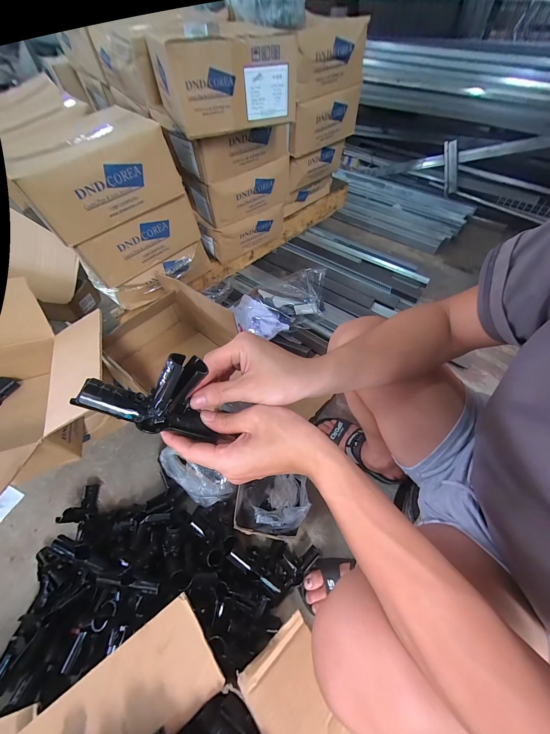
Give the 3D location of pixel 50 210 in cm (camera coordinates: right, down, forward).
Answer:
(-45.0, -31.5, 51.8)

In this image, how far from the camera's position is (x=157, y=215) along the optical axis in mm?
654

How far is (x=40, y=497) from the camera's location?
65.1 centimetres

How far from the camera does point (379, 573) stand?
0.204 meters

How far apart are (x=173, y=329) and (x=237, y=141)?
1.917 feet

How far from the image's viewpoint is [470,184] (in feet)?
5.091

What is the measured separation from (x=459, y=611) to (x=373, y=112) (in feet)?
8.040

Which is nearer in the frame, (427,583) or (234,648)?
(427,583)

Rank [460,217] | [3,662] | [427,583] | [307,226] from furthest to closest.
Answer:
[460,217] → [307,226] → [3,662] → [427,583]

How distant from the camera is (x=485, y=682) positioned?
0.164m

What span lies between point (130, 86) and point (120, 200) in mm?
444

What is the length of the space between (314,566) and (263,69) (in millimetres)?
1050

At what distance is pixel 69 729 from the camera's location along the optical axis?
35.8 centimetres

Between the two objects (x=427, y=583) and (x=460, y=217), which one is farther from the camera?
(x=460, y=217)

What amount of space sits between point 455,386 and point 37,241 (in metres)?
1.248

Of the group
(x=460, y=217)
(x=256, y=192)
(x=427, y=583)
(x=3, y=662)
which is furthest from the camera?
(x=460, y=217)

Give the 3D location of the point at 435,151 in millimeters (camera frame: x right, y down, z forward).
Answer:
(956, -1289, 1542)

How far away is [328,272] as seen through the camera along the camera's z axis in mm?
1047

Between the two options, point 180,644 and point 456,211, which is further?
point 456,211

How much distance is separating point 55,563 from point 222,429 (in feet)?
1.980

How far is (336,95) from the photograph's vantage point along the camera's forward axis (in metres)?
0.804

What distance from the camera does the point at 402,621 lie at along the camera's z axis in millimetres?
193

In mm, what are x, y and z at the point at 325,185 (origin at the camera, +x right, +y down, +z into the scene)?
(216, -771, 1096)
